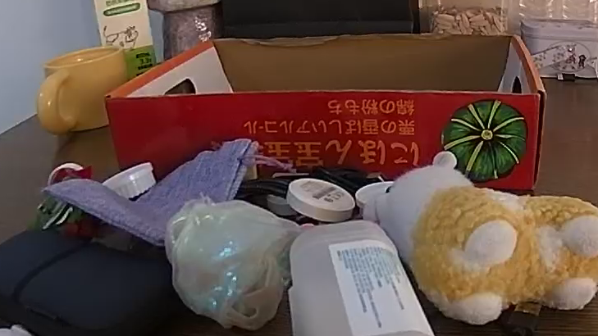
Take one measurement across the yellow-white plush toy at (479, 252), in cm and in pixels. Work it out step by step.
Actual span ≈ 6.3 cm
Edge pixels: (456, 318), (501, 192)
Span in pixels = √((501 − 456)² + (318 − 192)²) = 134 px
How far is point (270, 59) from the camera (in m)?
0.648
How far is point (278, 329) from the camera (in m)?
0.297
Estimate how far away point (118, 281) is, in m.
0.295
